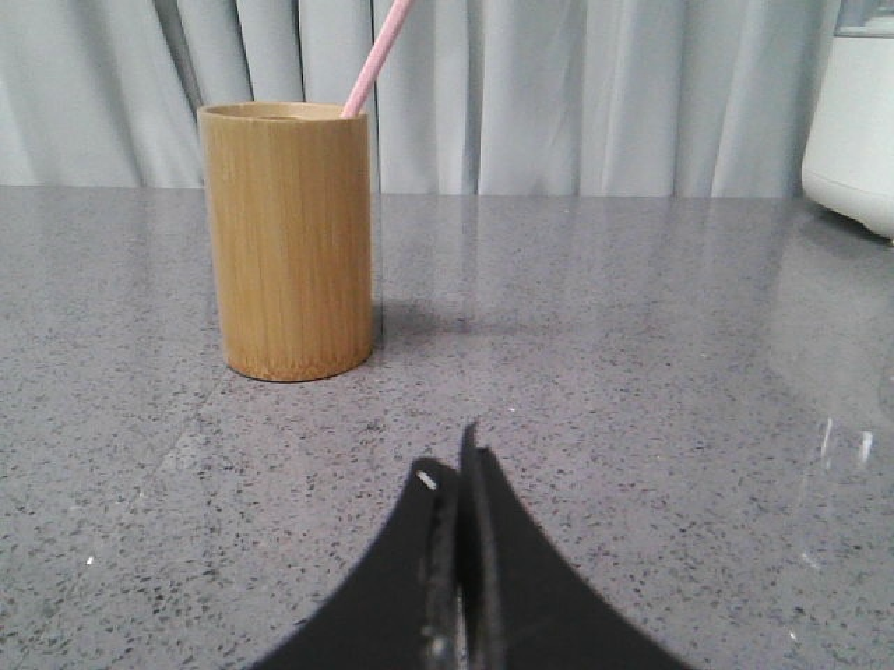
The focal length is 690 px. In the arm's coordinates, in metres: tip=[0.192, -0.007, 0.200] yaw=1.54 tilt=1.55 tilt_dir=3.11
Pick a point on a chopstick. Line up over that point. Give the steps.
Chopstick: pixel (379, 59)
Spot straight below the gripper: below the picture
Gap right in the picture ≈ -0.032 m
Gap up in the picture ≈ 0.246 m
Picture right, in the arm's axes = (cos(yaw), sin(yaw)) = (cos(1.54), sin(1.54)) = (0.031, 1.000)
Picture up, in the arm's axes = (-sin(yaw), cos(yaw)) = (-1.000, 0.031)
Move = gap right × picture right + gap up × picture up = -0.032 × (0.031, 1.000) + 0.246 × (-1.000, 0.031) = (-0.247, -0.024) m
Target = tip + move = (0.192, -0.007) + (-0.247, -0.024) = (-0.055, -0.031) m
Length of the move = √((-0.247)² + (-0.024)²) = 0.248 m
Lined up before the move (within 0.02 m)? 0.248 ≥ 0.02, so no
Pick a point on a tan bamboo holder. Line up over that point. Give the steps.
Tan bamboo holder: pixel (289, 242)
Spot straight below the gripper: below the picture
Gap right in the picture ≈ -0.077 m
Gap up in the picture ≈ 0.218 m
Picture right, in the arm's axes = (cos(yaw), sin(yaw)) = (cos(1.54), sin(1.54)) = (0.031, 1.000)
Picture up, in the arm's axes = (-sin(yaw), cos(yaw)) = (-1.000, 0.031)
Move = gap right × picture right + gap up × picture up = -0.077 × (0.031, 1.000) + 0.218 × (-1.000, 0.031) = (-0.220, -0.070) m
Target = tip + move = (0.192, -0.007) + (-0.220, -0.070) = (-0.028, -0.077) m
Length of the move = √((-0.220)² + (-0.070)²) = 0.231 m
Lined up before the move (within 0.02 m)? 0.231 ≥ 0.02, so no
